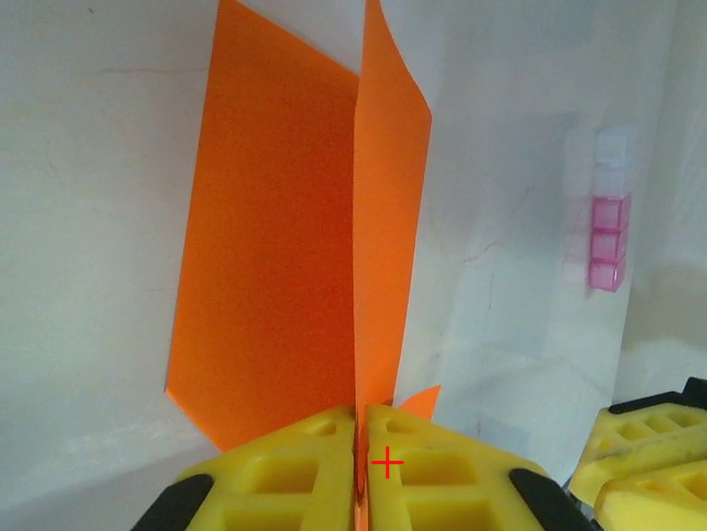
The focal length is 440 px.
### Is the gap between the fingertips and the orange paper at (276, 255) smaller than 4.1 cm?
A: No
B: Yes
A

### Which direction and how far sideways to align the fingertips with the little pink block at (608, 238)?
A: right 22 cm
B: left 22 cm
A

